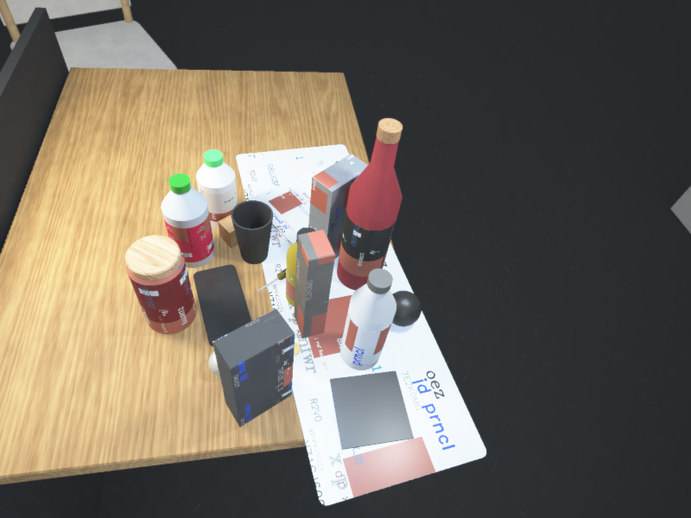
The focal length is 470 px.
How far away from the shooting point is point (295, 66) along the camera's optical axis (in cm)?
259.7

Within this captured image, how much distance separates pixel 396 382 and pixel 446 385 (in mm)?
77

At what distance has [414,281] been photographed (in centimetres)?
174.3

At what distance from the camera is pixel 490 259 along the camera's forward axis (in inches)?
73.04

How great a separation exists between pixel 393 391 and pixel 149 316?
0.363m

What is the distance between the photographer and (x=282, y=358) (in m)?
0.564

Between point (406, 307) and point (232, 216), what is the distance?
303 mm

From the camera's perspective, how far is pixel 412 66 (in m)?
2.738

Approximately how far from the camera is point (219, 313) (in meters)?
0.730

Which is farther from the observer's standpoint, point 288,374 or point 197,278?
point 197,278

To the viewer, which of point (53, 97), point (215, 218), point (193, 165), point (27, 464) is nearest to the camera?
point (27, 464)

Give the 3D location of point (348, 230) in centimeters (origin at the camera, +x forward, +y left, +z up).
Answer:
(70.6, -0.4, 4.2)

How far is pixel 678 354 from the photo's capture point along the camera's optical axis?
1.668 metres

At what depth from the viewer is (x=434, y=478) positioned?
131.3cm

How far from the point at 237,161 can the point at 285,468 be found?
0.833m

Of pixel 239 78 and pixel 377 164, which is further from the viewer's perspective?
pixel 239 78

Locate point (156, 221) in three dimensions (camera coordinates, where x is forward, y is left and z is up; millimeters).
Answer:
(844, 336, 67)

